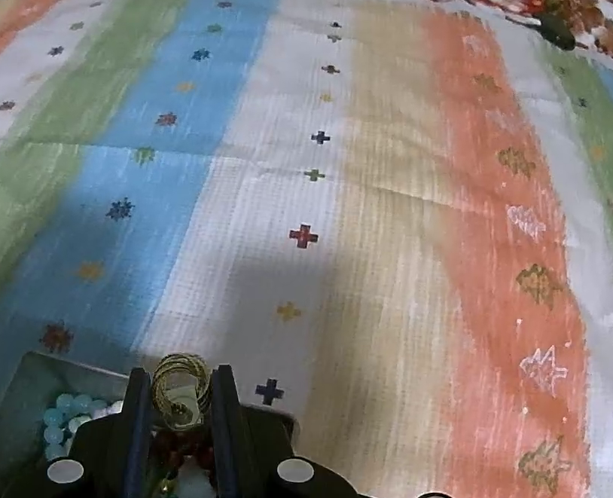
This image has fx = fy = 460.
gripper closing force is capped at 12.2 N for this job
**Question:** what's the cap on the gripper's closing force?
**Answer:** 12.2 N

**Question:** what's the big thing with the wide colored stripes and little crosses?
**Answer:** it's a striped cloth spread out flat.

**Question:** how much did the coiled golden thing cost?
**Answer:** can't tell what it cost just from a photo.

**Question:** Estimate depth: the striped bedspread located at [340, 203]. Give it in inches.
**Answer:** 13.8 inches.

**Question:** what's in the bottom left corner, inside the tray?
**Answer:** light blue beads

**Question:** Determine whether pixel [267, 118] is positioned farther from the camera than pixel [259, 56]. Write 1 for yes and 0 for no.
**Answer:** 0

